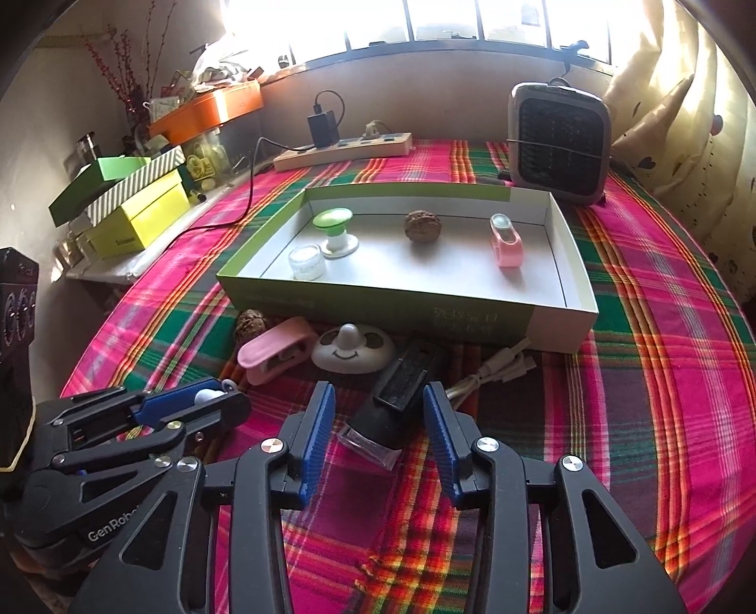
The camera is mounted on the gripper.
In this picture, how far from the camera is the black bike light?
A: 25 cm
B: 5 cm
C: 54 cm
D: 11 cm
D
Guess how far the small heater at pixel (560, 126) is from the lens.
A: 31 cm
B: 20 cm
B
